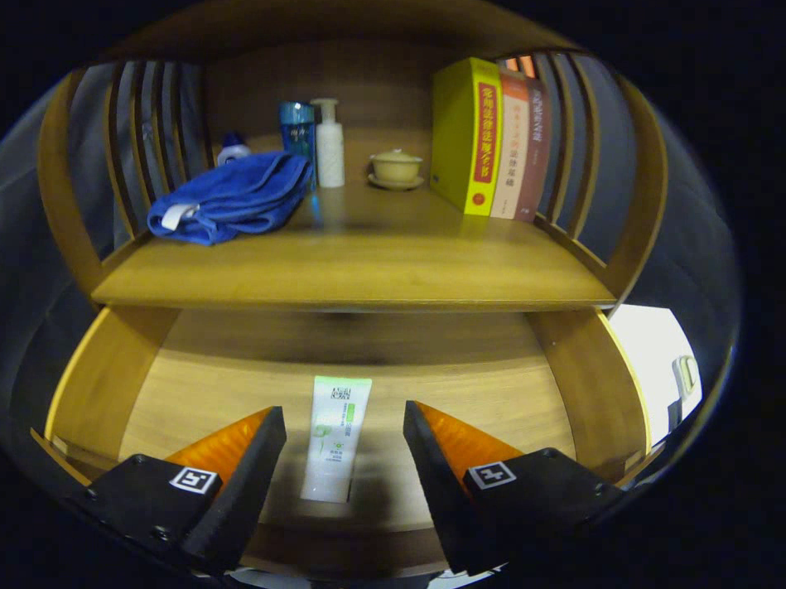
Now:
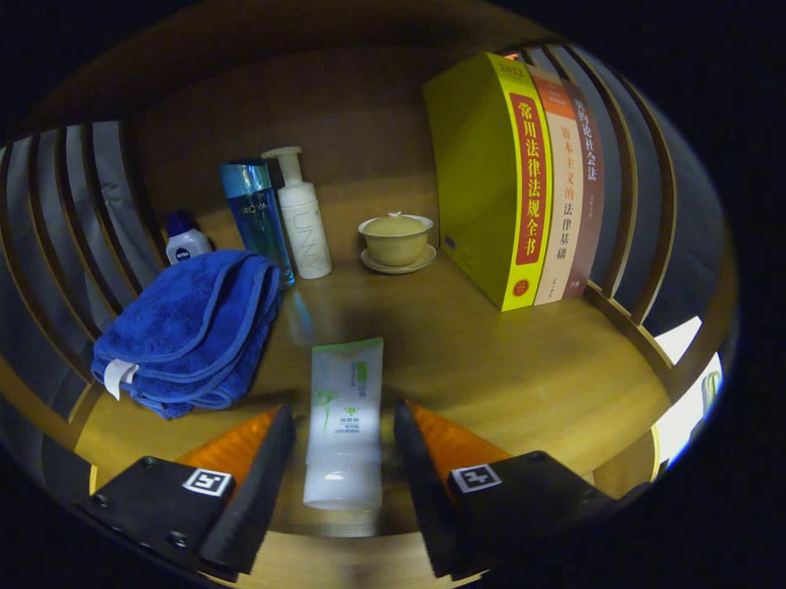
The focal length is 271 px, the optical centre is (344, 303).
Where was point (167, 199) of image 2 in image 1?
[224, 124]
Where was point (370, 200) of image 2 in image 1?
[382, 142]
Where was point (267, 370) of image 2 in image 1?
[295, 221]
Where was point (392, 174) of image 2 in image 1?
[399, 127]
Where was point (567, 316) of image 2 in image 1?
[518, 228]
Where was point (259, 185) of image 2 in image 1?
[304, 119]
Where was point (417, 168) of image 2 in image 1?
[419, 126]
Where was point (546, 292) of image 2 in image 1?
[499, 208]
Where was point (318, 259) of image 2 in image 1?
[336, 174]
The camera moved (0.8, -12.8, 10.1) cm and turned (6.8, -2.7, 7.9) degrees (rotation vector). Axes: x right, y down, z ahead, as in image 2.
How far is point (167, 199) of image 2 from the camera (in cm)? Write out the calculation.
Match in image 1: (224, 124)
Lens distortion: too large to triangulate
Depth by eye ≈ 30.3 cm
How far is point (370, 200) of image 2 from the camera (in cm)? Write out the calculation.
Match in image 1: (382, 142)
Lens distortion: too large to triangulate
Depth by eye ≈ 32.1 cm
